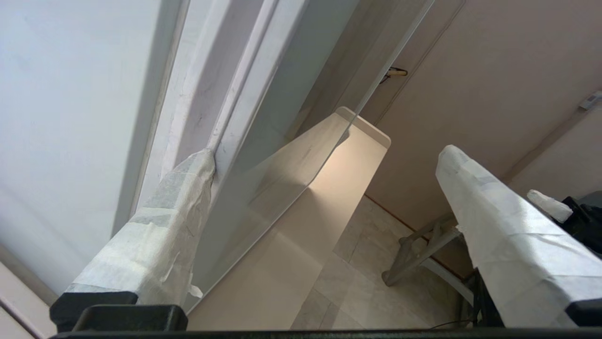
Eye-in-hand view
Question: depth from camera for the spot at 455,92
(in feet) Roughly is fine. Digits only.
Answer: 5

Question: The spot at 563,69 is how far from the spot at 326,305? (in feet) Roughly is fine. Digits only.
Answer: 5

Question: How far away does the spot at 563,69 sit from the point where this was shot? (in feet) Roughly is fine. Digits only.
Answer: 4

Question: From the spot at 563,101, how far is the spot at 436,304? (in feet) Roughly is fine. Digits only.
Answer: 4

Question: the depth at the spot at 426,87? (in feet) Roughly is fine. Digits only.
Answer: 5

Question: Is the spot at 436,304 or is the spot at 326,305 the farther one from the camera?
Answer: spot at 436,304

